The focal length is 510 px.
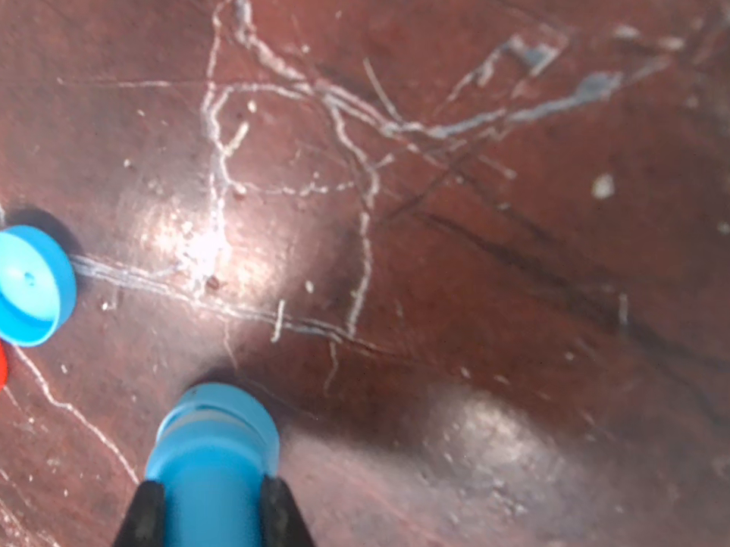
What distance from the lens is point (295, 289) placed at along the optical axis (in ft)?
0.34

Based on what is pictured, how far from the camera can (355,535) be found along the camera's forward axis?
0.403ft

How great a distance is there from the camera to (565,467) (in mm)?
111

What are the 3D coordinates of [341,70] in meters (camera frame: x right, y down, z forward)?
(-0.004, -0.032, 0.087)

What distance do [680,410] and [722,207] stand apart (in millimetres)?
32

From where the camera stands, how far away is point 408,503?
0.12m

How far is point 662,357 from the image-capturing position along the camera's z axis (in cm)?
10.1

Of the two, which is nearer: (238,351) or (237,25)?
(237,25)

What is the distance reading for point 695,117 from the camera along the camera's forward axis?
88mm

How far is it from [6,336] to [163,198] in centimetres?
5.3

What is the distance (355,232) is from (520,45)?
38mm

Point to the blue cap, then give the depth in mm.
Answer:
(20, 286), 108 mm

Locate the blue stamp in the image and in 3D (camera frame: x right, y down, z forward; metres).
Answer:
[214, 436], at (-0.028, 0.029, 0.095)

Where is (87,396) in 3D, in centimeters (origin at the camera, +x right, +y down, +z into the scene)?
(-7.0, 3.0, 11.9)

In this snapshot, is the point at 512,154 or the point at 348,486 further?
the point at 348,486

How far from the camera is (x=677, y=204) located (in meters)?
0.09

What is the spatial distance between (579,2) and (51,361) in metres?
0.13

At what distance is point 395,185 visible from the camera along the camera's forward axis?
9.4cm

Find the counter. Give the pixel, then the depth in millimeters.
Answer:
(518, 120), 89 millimeters
